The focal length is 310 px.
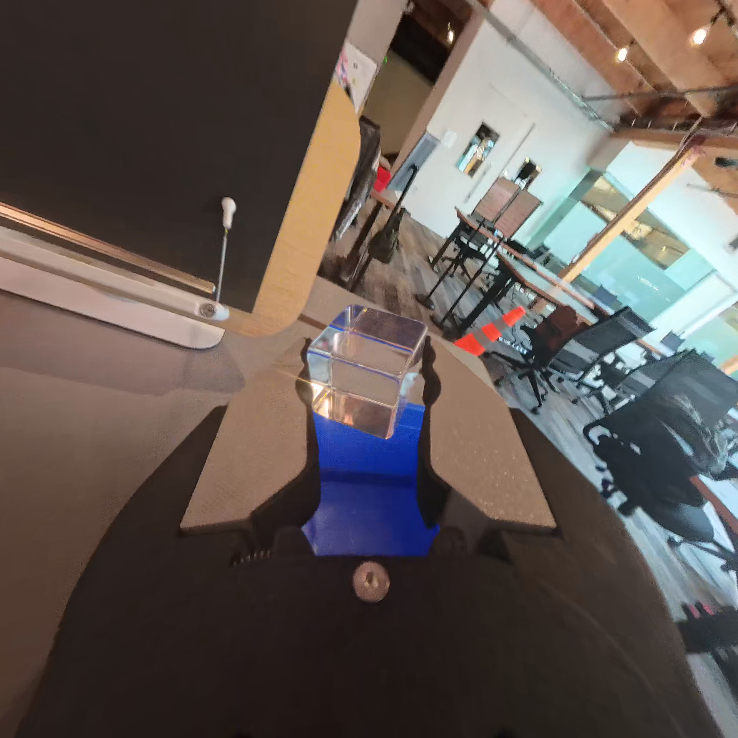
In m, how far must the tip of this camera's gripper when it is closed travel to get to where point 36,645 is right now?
0.228

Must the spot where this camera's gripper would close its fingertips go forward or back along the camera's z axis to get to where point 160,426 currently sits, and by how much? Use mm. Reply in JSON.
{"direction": "forward", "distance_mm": 110}

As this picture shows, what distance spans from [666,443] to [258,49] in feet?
6.129

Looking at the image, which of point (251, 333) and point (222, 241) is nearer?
point (222, 241)

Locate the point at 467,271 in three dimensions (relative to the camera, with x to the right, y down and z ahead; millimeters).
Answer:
(1481, -1464, 4652)

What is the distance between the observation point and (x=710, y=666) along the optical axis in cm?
154.0

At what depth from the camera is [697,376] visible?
151.1 centimetres

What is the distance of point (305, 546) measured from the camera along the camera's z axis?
5.8cm

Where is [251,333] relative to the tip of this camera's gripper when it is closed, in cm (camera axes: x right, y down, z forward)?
(-11.0, -1.9, 13.7)

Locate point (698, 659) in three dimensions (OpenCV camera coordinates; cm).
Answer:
(162.8, 143.5, 152.8)

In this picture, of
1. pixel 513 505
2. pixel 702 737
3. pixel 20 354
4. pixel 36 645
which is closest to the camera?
pixel 702 737

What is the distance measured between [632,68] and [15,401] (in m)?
7.445

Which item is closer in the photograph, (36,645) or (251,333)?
(36,645)

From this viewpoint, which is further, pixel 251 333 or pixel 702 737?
pixel 251 333

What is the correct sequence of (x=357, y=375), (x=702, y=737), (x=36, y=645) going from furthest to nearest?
(x=36, y=645) > (x=357, y=375) > (x=702, y=737)

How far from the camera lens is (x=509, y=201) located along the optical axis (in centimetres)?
248.0

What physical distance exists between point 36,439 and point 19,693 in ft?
0.463

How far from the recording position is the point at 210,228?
256 millimetres

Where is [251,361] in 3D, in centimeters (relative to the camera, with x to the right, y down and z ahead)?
(-13.8, -0.9, 36.5)

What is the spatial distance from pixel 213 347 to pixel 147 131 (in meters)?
0.195

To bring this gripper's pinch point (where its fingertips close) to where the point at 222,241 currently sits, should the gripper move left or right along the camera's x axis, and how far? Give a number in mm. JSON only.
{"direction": "left", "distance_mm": 123}

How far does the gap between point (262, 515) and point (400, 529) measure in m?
0.281

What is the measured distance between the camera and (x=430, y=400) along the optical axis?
0.104m

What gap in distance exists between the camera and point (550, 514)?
64 mm

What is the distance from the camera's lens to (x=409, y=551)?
29.7 centimetres

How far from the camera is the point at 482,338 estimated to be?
1.798m

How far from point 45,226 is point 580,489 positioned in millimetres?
337
